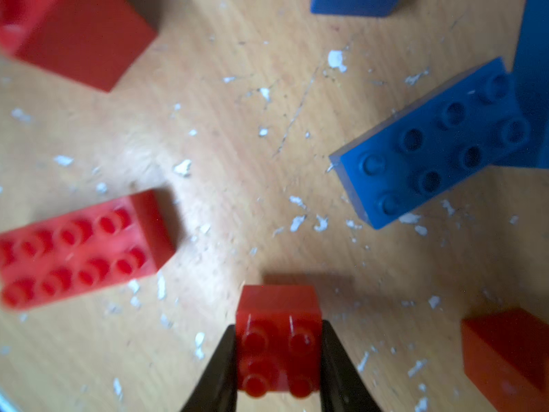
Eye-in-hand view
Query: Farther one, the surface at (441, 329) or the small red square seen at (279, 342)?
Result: the surface at (441, 329)
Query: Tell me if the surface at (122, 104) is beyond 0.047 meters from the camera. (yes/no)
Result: yes
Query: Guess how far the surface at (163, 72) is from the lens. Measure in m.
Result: 0.096 meters
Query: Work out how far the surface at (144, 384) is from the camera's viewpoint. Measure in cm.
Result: 12.6 centimeters
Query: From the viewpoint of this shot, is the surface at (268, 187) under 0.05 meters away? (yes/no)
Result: no
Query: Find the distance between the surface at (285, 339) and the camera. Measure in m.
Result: 0.083 meters
